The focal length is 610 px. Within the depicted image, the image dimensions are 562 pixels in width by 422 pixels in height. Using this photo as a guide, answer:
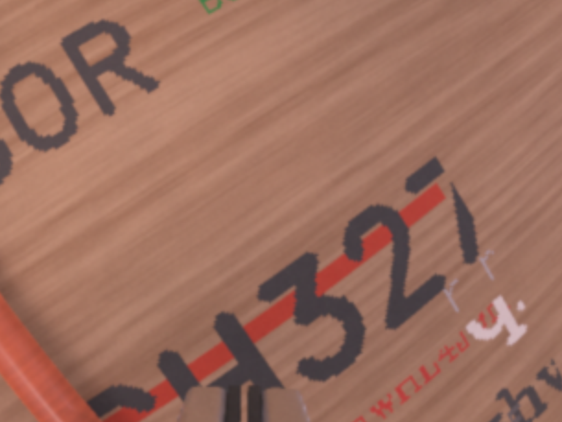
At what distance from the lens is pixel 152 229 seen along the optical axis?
12.5 cm

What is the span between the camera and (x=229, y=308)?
127 mm

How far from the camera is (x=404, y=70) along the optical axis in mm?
144

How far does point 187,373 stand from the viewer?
12.4cm

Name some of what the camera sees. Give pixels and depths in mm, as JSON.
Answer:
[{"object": "pen", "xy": [35, 371], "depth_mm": 107}]

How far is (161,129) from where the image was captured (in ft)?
0.42

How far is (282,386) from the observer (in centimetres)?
12.9

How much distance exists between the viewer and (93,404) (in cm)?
11.8

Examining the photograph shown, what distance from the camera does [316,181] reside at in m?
0.14
